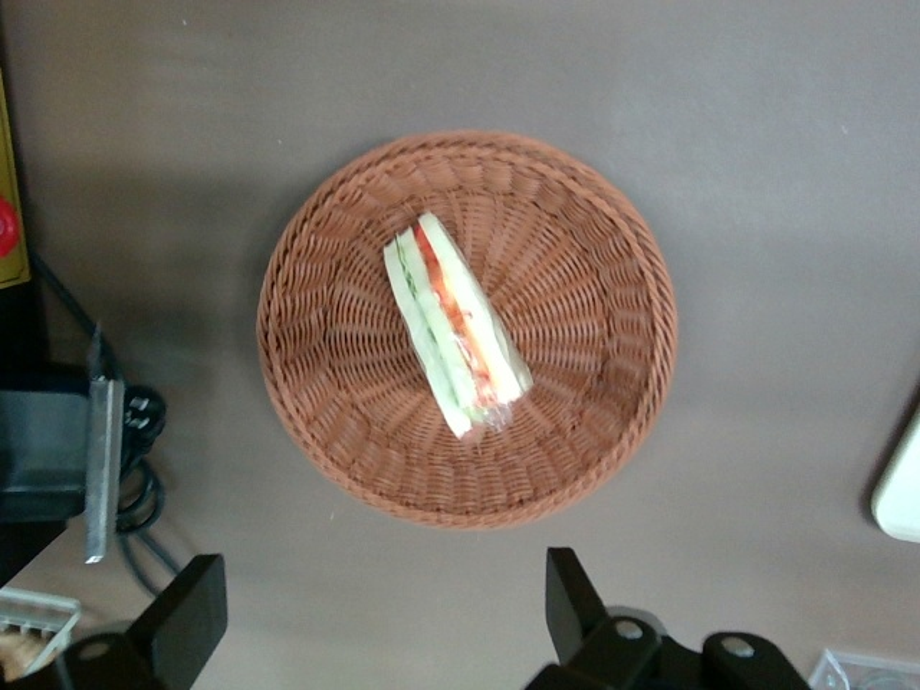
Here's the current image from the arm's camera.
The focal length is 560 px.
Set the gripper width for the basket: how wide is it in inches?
11 in

